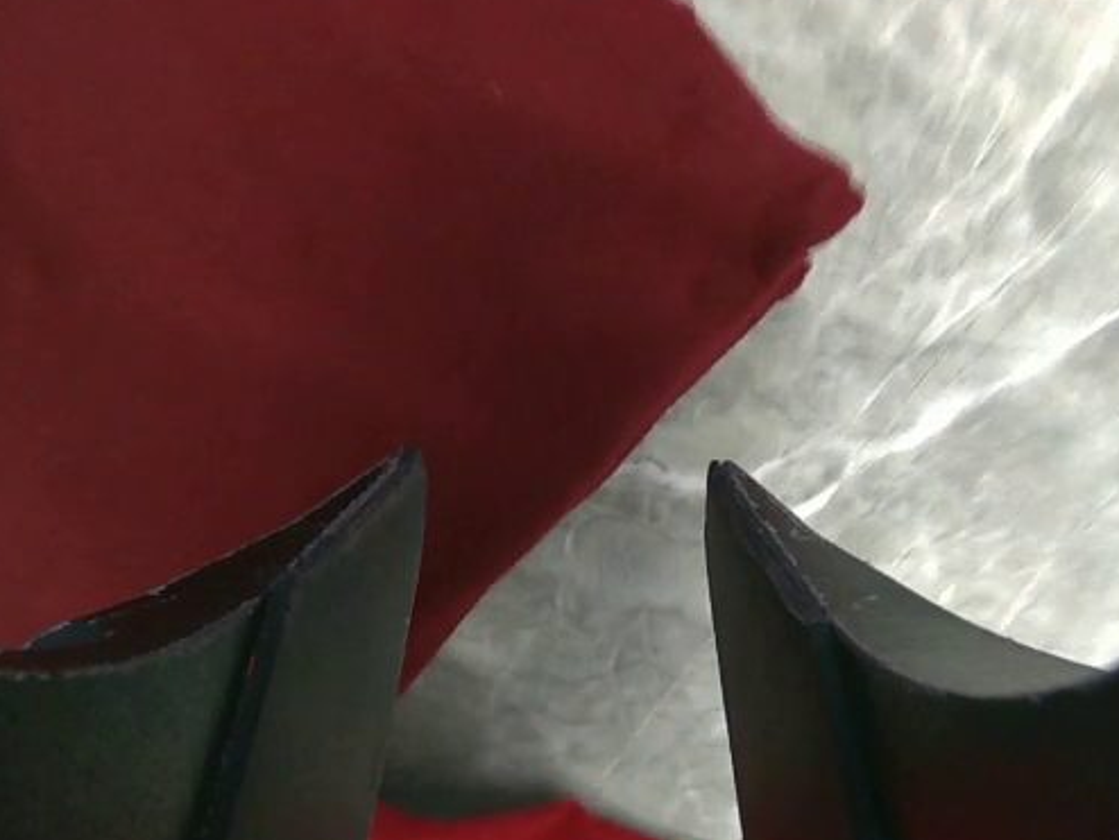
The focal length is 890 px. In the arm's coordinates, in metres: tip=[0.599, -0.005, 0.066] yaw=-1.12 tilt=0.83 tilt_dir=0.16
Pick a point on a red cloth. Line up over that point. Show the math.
Red cloth: pixel (302, 157)
Where the gripper would land: (518, 439)
Offset right in the picture ≈ -0.042 m
Offset up in the picture ≈ 0.056 m
Picture right, in the arm's axes = (cos(yaw), sin(yaw)) = (cos(-1.12), sin(-1.12)) = (0.436, -0.900)
Picture up, in the arm's axes = (-sin(yaw), cos(yaw)) = (0.900, 0.436)
Move = offset right * picture right + offset up * picture up = -0.042 * (0.436, -0.900) + 0.056 * (0.900, 0.436) = (0.032, 0.062) m
Goal = tip + move = (0.599, -0.005) + (0.032, 0.062) = (0.631, 0.057) m
Distance to move = sqrt(0.032^2 + 0.062^2) = 0.070 m
Already lined up (within 0.02 m)? 0.070 >= 0.02, so no
